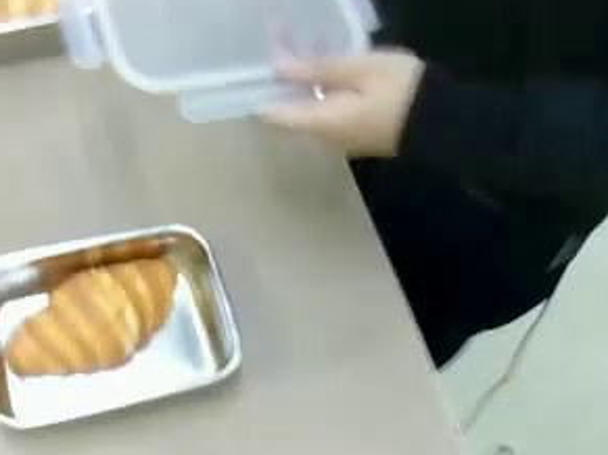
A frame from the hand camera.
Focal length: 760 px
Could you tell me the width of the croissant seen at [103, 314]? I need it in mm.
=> 73
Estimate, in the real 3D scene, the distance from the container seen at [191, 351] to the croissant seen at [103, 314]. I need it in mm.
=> 80
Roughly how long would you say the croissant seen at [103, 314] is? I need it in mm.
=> 120
